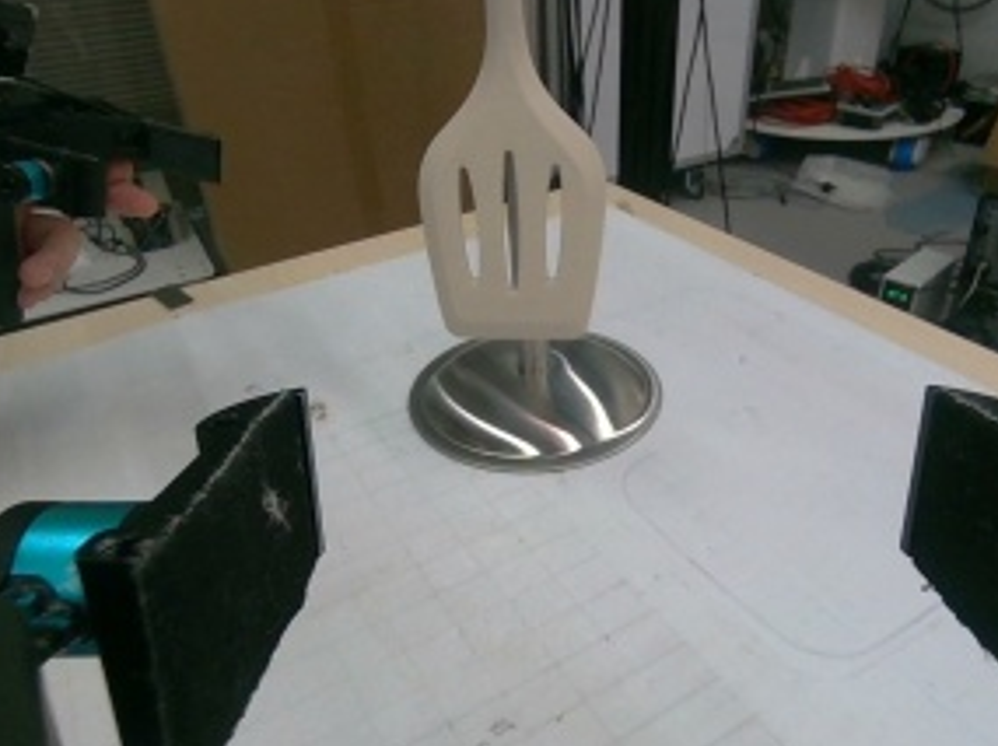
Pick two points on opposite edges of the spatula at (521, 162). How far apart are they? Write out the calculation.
True size ≈ 7.4 cm
Endpoints: (425, 162), (600, 162)
Size in the image = 600 − 425 = 175 px
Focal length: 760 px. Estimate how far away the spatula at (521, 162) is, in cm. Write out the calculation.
Distance = focal length × true size / size in the image = 760 × 7.4 / 175 = 32.1 cm
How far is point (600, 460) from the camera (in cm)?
39.7
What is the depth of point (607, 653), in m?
0.299
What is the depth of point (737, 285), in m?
0.559
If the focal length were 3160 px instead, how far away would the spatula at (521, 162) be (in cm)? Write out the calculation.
Distance = focal length × true size / size in the image = 3160 × 7.4 / 175 = 133.6 cm
